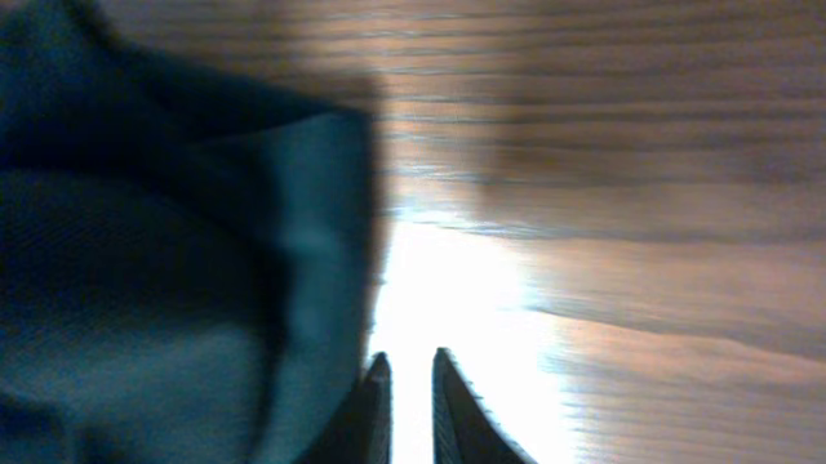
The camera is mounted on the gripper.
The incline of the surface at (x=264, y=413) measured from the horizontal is 39°.
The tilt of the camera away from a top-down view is 18°.
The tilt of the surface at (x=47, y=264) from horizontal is 55°.
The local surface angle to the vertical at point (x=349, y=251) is 76°.
